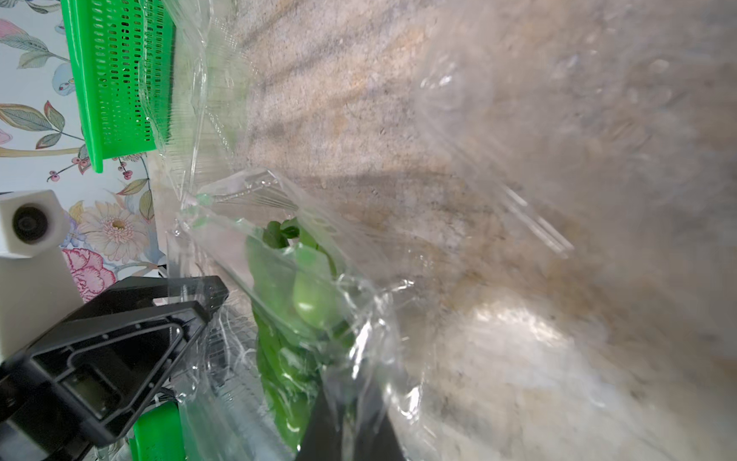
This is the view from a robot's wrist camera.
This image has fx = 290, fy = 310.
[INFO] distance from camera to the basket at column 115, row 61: 31.7 cm
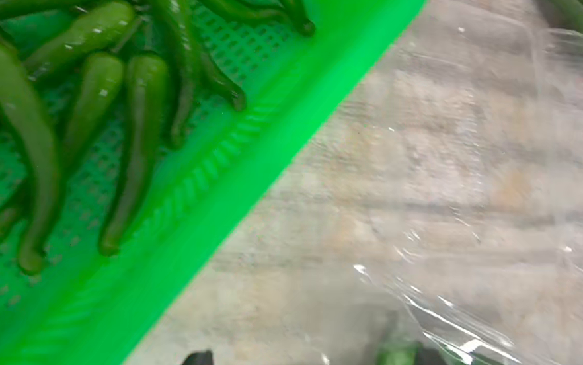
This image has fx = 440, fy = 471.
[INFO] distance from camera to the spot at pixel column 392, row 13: 22.4 cm
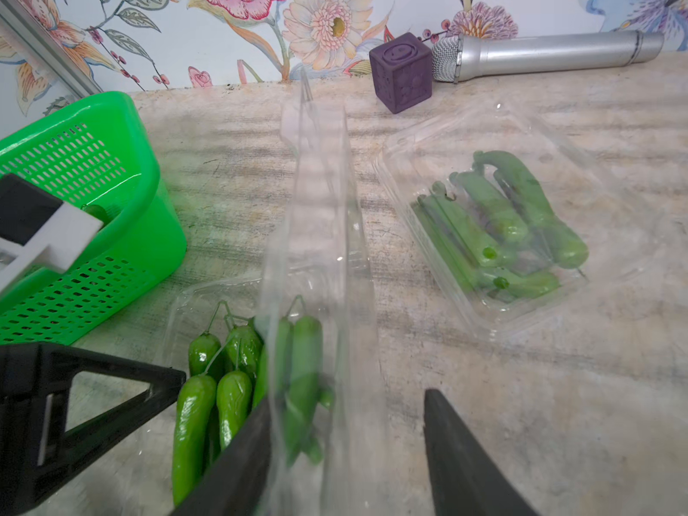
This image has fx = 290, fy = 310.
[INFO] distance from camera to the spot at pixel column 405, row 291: 25.1 cm
